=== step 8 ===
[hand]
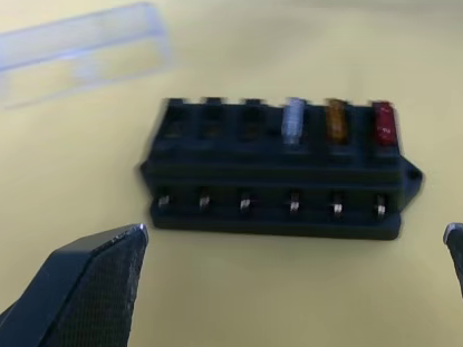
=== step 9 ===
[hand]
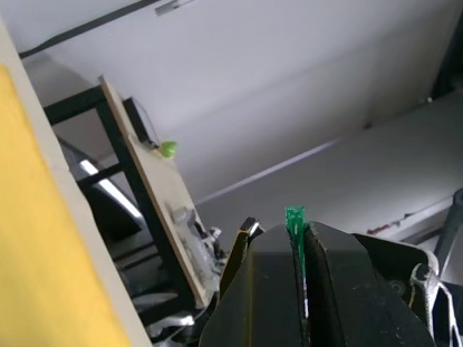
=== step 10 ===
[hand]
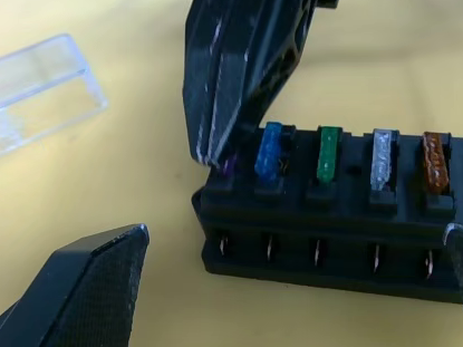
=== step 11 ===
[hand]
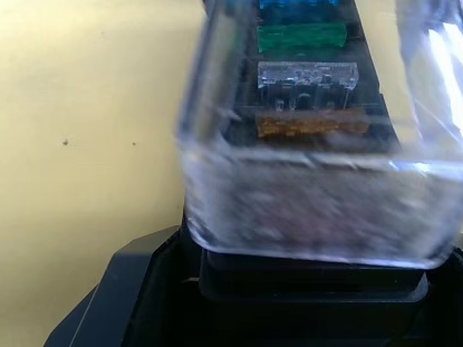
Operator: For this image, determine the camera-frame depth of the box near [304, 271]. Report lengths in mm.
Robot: 66
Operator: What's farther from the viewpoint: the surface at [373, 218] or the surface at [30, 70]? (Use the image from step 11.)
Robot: surface at [30, 70]
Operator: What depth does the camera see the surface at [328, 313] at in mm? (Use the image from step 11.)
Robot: 70
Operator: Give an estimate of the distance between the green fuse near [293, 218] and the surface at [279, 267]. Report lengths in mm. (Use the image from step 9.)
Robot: 27
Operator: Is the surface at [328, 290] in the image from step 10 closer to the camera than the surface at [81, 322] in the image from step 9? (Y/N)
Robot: Y
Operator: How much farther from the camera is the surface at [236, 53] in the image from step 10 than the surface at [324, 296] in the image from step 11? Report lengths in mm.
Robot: 46
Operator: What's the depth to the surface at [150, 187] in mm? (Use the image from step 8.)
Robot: 168
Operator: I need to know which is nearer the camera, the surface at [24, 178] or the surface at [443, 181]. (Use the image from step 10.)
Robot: surface at [443, 181]
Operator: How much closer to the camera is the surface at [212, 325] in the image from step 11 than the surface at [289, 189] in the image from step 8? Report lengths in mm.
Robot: 82
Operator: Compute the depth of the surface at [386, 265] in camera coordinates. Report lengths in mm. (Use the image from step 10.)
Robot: 130
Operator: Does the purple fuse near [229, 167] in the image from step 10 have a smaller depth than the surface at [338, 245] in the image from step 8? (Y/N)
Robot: Y
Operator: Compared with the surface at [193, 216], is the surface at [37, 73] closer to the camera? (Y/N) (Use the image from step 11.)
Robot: N
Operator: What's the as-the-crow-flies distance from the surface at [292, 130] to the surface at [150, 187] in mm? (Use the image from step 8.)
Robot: 58
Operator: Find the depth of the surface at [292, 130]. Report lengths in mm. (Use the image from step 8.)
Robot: 158
